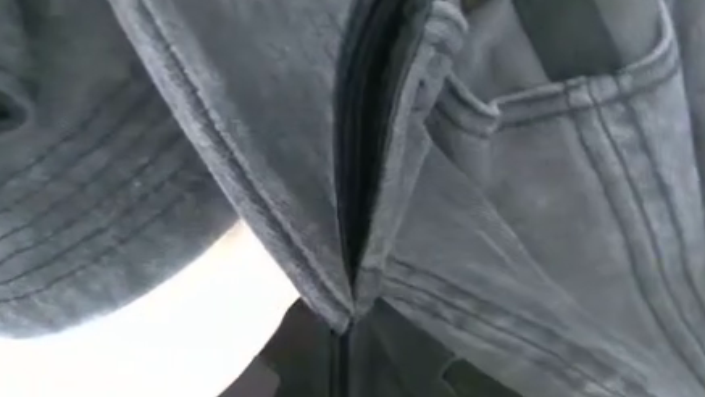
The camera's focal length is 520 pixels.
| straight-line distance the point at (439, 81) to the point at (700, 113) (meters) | 0.069 |
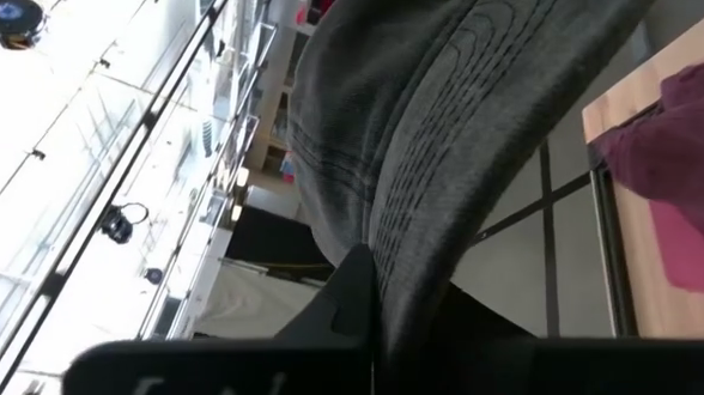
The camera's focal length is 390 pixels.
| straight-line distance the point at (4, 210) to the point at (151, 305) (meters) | 1.790 |
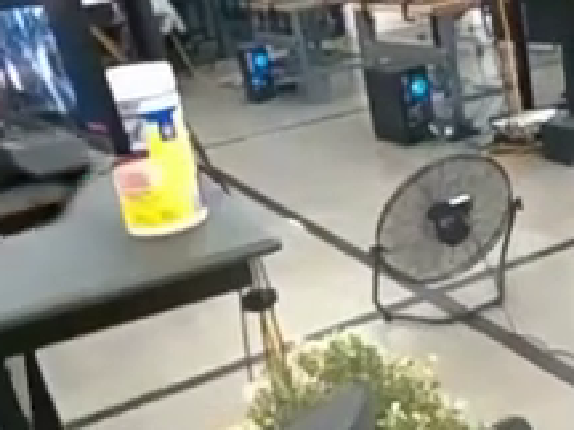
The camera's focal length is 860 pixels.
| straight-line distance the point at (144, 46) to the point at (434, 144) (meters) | 3.967 |
